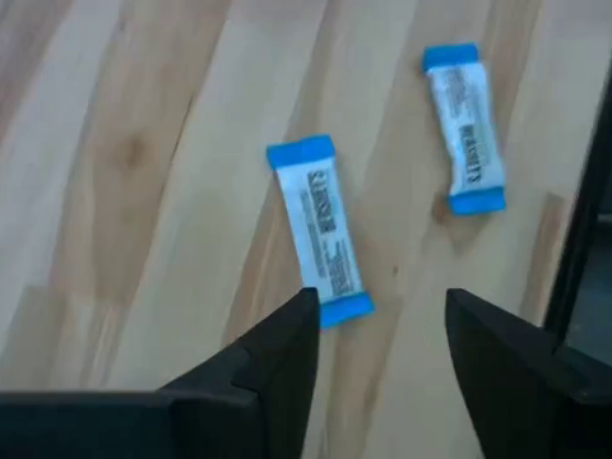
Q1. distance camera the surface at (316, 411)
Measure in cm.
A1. 21.7 cm

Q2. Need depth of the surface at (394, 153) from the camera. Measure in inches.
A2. 8.7 in

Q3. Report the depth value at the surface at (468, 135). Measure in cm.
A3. 21.1 cm

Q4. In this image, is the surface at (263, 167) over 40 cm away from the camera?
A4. No

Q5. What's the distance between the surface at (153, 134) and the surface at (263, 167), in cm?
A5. 5.2 cm

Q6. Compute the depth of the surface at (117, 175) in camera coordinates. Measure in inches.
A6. 7.7 in

